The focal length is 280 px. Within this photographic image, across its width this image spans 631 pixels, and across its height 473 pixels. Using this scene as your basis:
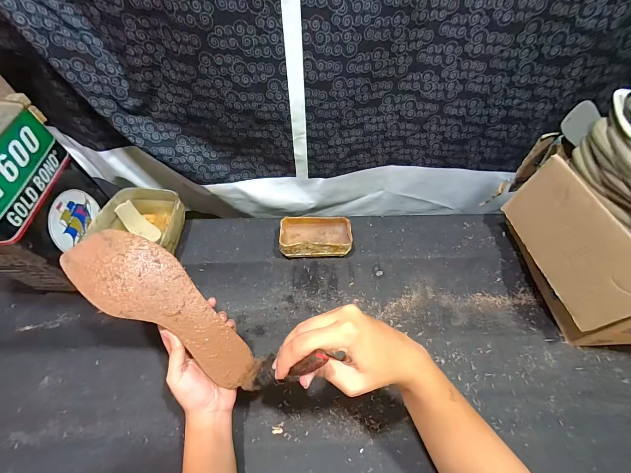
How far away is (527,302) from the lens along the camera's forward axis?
501 mm

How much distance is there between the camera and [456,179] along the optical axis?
29.21 inches

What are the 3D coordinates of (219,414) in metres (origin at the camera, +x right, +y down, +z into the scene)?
(-0.109, 0.201, 0.319)

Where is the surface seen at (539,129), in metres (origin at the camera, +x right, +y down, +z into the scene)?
(0.470, -0.224, 0.590)

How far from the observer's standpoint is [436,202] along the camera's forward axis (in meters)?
0.813

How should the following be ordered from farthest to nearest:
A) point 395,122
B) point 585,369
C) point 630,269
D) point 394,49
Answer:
point 395,122 → point 394,49 → point 585,369 → point 630,269

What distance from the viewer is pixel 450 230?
55.1cm

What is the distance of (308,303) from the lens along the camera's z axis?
19.49 inches

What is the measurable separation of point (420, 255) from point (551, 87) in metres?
0.407

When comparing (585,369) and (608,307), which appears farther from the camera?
(585,369)

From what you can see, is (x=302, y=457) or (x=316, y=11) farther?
(x=316, y=11)

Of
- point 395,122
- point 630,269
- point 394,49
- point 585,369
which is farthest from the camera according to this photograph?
point 395,122

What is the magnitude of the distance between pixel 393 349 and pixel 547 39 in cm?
58.9

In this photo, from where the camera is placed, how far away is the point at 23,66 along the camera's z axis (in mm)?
513

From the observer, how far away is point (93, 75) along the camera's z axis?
49.8 centimetres

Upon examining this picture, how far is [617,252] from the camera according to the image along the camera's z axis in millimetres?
339

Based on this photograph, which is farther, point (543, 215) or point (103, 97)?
point (103, 97)

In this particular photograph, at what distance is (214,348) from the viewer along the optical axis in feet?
1.081

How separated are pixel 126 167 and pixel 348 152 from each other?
534mm

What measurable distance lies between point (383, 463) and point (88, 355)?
434mm

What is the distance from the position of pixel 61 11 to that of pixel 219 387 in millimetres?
625

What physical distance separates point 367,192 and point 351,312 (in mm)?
579

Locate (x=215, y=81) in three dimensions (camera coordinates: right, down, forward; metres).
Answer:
(-0.177, -0.274, 0.497)
